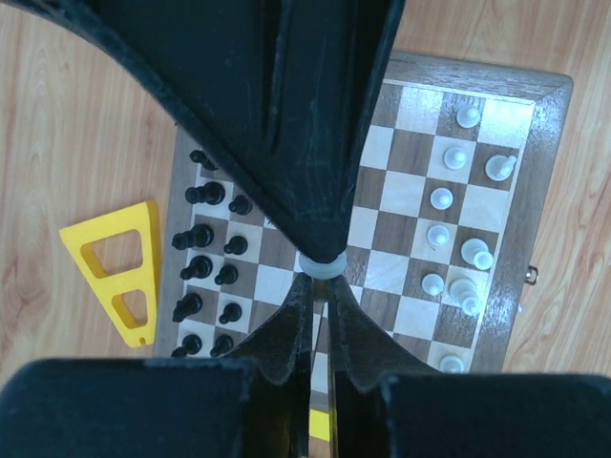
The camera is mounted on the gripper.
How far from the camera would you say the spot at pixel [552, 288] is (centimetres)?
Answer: Its depth is about 31.3 cm.
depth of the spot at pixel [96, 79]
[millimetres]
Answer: The depth is 379 mm.
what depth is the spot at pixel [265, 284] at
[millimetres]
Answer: Around 339 mm.
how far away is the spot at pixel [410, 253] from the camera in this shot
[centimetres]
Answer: It's roughly 31.0 cm from the lens.
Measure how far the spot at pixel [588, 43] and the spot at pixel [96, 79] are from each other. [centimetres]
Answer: Roughly 40.2 cm in a straight line.
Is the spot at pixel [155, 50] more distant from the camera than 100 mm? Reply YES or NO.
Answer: NO
